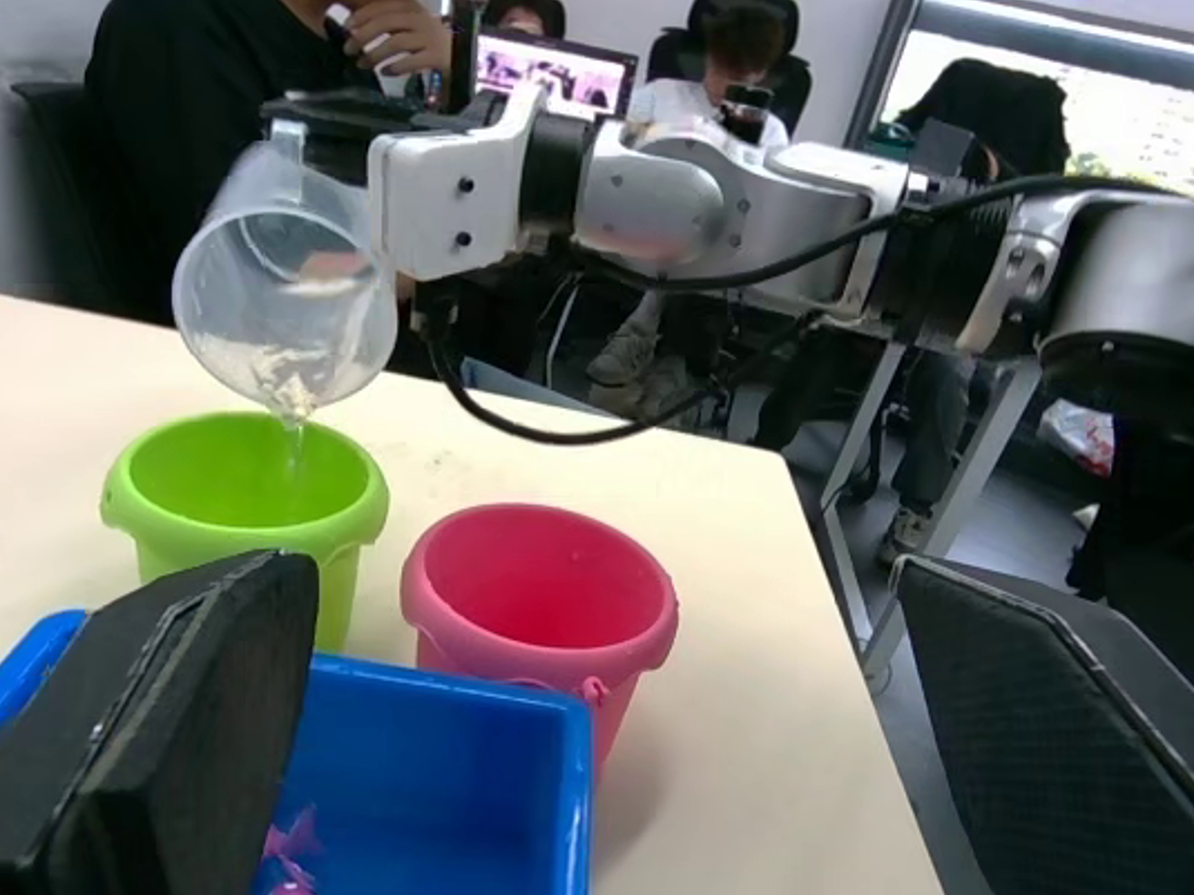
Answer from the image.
Query: Determine whether the cup seen at x=289, y=280 is wider than 4 cm. Write 1 for yes and 0 for no.
Result: 1
